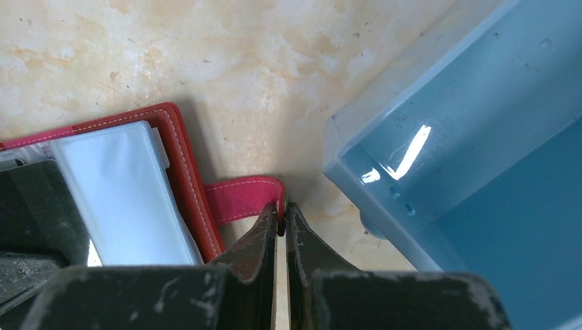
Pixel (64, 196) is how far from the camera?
About 14.7 cm

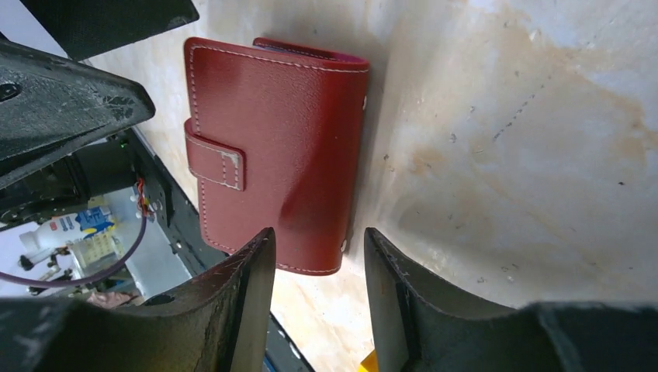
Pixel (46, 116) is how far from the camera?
About 10.6 cm

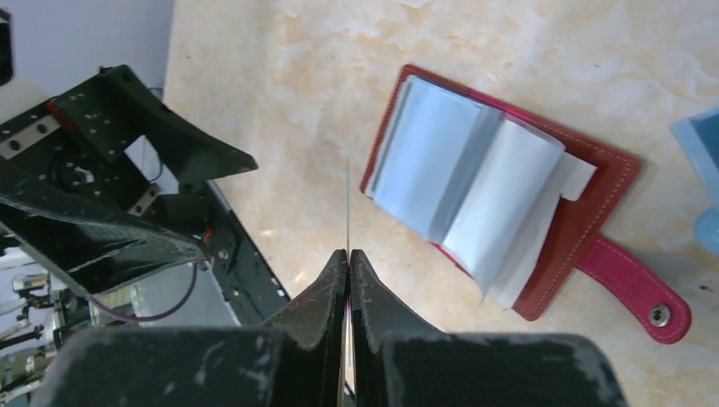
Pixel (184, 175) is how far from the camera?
About 30.6 cm

